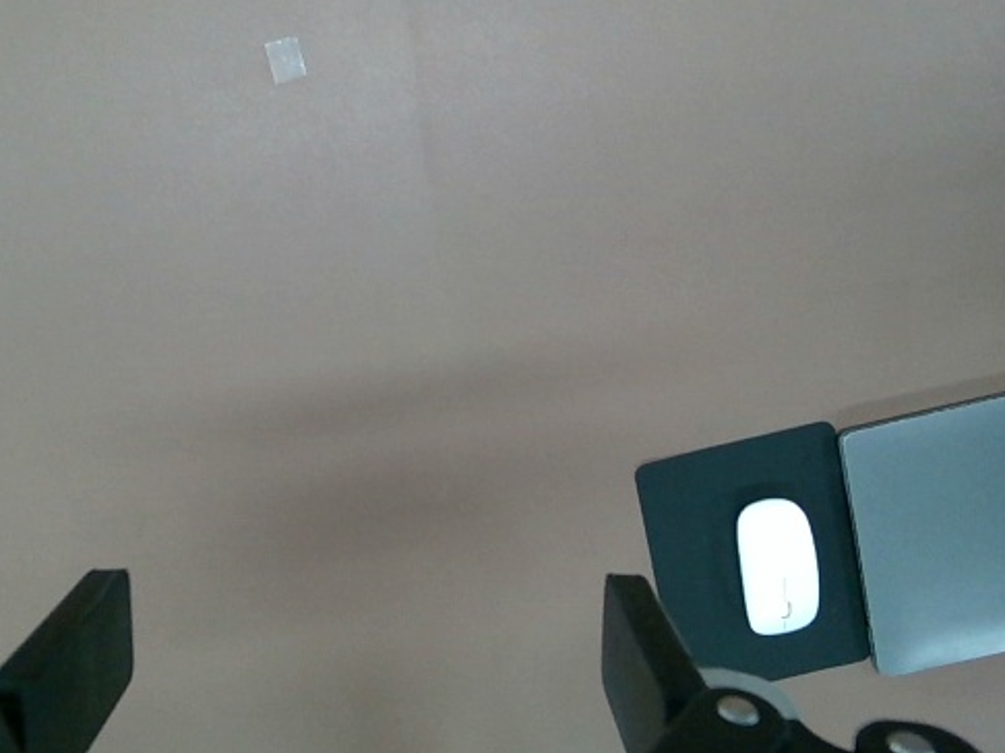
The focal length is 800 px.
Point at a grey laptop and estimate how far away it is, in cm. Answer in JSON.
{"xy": [962, 491], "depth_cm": 62.9}
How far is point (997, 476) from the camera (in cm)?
62.8
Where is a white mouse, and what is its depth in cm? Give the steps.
Pixel: (774, 536)
Edges: (740, 570), (816, 561)
Size in the image = √((816 − 740)² + (570 − 561)²) = 77 px
Actual size ≈ 6.0 cm
Depth = focal length × actual size / size in the image = 800 × 6.0 / 77 = 62.3 cm
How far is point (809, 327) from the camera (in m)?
0.62
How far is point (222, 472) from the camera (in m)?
0.62
